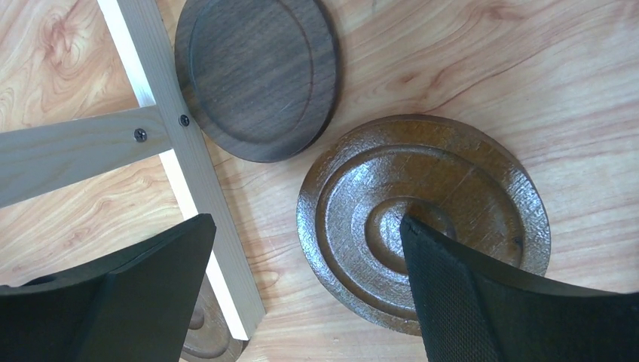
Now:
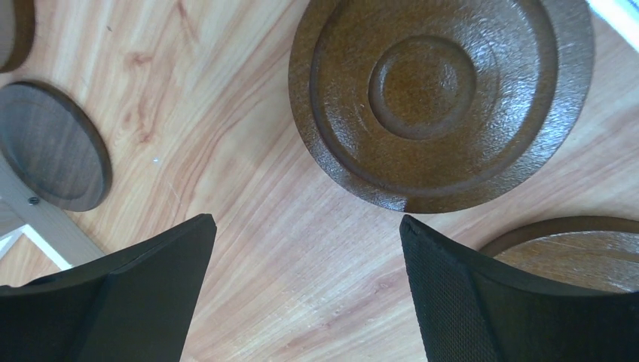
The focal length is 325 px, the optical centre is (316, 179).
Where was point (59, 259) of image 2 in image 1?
[191, 206]
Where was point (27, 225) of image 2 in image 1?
[172, 150]
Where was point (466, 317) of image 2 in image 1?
on the gripper
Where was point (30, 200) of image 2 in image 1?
[181, 118]
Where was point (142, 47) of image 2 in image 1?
out of view
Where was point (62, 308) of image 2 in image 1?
on the gripper
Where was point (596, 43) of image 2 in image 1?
out of view
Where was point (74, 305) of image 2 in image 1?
on the gripper
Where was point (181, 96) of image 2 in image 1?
[526, 87]
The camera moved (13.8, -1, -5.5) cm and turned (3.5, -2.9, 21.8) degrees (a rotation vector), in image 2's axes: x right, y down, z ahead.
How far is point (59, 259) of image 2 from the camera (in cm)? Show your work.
In image 1: (191, 206)
Lens distortion: small
With the camera's turn undone = (191, 206) rotated by (-3.5, 2.9, -21.8) degrees = (230, 266)
Disparity in x = 230 - 59 = 171 px
Pixels from centre = 230 - 316 = -86 px
Depth = (focal length × move right - pixels from centre × move ahead) / disparity = (325 × 13.8 - (-86) × (-5.5)) / 171 = (4485 - 473) / 171 = 4012 / 171 = 23.5 cm
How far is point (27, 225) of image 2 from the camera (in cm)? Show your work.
In image 1: (172, 150)
Lens distortion: small
With the camera's turn undone = (172, 150) rotated by (-3.5, 2.9, -21.8) degrees = (194, 221)
Disparity in x = 194 - 27 = 167 px
Pixels from centre = 194 - 316 = -122 px
Depth = (focal length × move right - pixels from centre × move ahead) / disparity = (325 × 13.8 - (-122) × (-5.5)) / 167 = (4485 - 671) / 167 = 3814 / 167 = 22.8 cm
